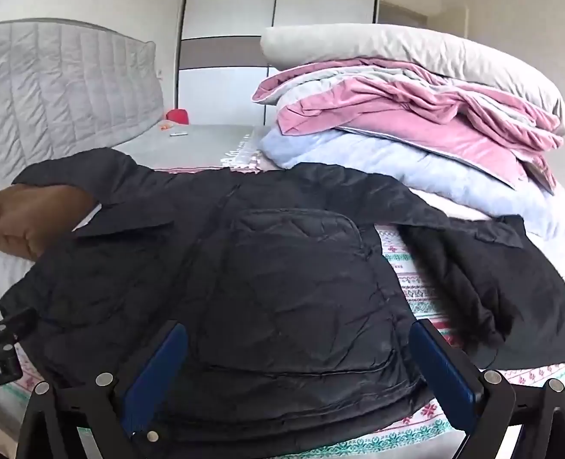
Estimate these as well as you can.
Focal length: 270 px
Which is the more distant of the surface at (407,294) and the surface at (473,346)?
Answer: the surface at (407,294)
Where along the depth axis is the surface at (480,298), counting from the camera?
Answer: 0.234 m
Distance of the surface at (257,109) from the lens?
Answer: 2.258 m
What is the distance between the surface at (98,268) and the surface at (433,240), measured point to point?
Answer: 0.517 m
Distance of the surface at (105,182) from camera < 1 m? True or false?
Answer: true
